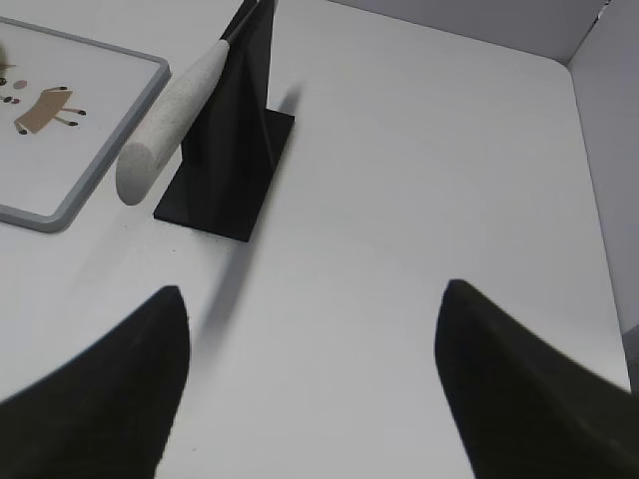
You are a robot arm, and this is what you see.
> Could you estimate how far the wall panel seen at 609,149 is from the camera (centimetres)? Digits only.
47.3
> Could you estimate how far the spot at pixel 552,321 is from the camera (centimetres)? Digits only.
37.7
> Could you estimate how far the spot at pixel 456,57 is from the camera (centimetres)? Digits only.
57.5
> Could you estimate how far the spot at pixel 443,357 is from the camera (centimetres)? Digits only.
11.4
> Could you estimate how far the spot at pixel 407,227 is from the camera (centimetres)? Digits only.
41.1
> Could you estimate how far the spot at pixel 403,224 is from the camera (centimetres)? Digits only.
41.2
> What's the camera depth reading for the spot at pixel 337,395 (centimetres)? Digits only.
31.8
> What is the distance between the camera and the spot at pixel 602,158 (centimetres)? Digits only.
48.1
